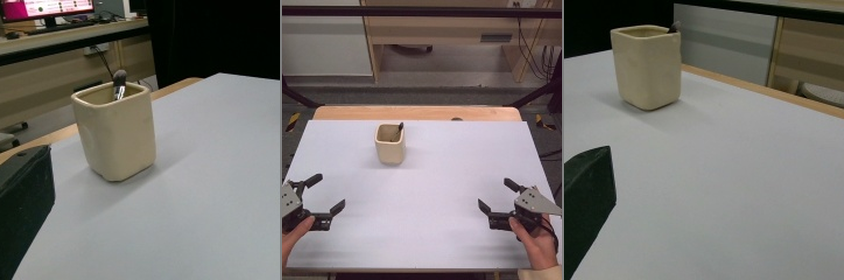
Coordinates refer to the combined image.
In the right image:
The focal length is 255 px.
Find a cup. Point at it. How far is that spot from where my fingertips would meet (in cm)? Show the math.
Where the fingertips would meet: pixel (728, 154), depth ≈ 11.2 cm
Cup: pixel (647, 65), depth ≈ 34.4 cm
Forward = object depth − fingertip depth = 34.4 − 11.2 = 23.2 cm
Right of the fingertips ≈ -9.1 cm
Down from the fingertips ≈ -10.7 cm
Total distance = √(forward² + right² + down²) = √(23.2² + (-9.1)² + (-10.7)²) = 27.1 cm
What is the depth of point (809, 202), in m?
0.24
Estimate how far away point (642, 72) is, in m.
0.35
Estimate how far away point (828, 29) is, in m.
1.28
